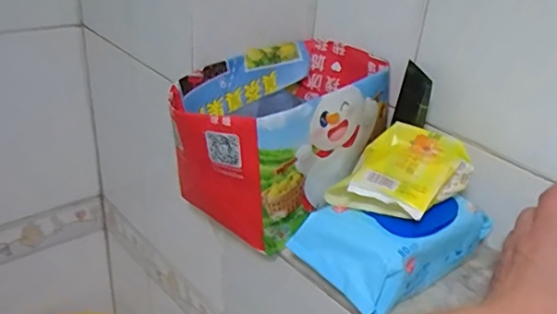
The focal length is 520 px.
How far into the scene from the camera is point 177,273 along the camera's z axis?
78.0cm

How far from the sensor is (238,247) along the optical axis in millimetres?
643

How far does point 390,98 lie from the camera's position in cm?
59.7

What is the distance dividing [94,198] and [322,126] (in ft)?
1.856

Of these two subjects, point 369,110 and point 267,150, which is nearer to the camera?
point 267,150

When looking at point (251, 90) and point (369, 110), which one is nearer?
point (369, 110)

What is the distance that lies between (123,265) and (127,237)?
0.154 metres

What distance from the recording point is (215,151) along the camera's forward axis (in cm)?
48.8

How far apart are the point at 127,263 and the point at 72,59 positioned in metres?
0.409

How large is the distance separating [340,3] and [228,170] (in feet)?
0.901

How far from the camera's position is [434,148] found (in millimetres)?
513

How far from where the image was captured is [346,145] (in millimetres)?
539

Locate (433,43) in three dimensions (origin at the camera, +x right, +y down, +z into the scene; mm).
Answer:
(168, -121, 557)

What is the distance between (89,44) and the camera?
2.665 ft

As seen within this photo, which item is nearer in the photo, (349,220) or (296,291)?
(349,220)

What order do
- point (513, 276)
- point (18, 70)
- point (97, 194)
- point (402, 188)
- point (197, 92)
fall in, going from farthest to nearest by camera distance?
point (97, 194) > point (18, 70) > point (197, 92) > point (402, 188) > point (513, 276)

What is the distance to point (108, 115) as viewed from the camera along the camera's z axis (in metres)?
0.871

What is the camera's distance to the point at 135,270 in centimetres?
102.3

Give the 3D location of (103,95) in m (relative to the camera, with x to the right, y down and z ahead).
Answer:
(-0.281, -0.098, 0.857)

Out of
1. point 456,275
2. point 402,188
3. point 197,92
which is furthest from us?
point 197,92

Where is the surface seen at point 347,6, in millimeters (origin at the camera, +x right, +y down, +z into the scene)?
(85, -180, 632)

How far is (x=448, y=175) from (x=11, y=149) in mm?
668

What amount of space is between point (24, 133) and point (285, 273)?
48.0 centimetres
